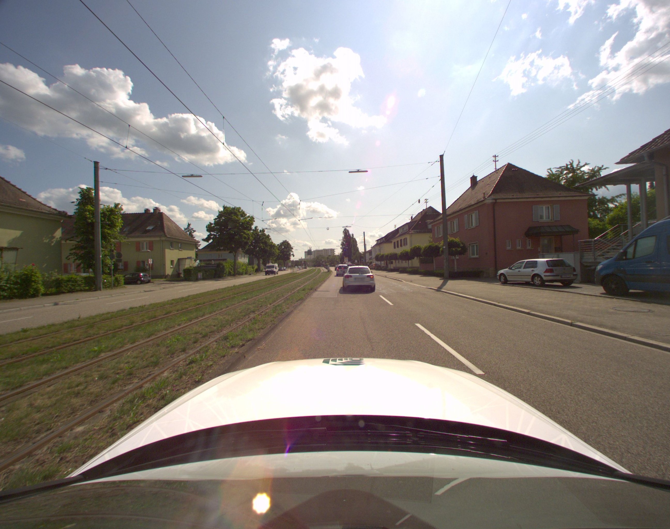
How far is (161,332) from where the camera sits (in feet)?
20.1

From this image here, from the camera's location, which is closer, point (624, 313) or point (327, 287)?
point (624, 313)

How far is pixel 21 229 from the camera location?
63.3 feet

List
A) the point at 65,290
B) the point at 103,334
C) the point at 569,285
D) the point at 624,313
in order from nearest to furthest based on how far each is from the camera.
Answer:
the point at 103,334 < the point at 624,313 < the point at 569,285 < the point at 65,290

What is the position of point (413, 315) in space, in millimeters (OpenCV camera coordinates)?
(2187, 1524, 7421)

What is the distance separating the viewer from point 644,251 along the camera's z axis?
8490 millimetres

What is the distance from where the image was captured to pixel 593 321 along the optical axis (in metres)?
6.06

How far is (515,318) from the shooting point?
688 centimetres

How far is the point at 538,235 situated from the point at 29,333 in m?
29.6

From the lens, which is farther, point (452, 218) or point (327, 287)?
point (452, 218)

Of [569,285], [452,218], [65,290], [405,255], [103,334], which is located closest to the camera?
[103,334]

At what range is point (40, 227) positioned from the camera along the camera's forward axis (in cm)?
2064

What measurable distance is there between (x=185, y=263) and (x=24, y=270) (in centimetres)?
2204

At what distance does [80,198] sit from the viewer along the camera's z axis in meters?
22.5

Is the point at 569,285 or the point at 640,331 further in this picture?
the point at 569,285

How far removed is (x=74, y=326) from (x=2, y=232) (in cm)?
2080

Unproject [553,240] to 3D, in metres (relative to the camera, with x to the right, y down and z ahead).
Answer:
(18.74, -1.93, 21.94)

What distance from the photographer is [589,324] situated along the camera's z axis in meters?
5.78

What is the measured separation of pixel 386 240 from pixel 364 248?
870cm

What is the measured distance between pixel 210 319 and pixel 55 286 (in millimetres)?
20145

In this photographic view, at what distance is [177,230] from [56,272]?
21437 millimetres

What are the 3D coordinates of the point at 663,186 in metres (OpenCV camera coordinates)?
(12.97, -3.00, 10.02)

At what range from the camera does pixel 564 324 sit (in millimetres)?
6133
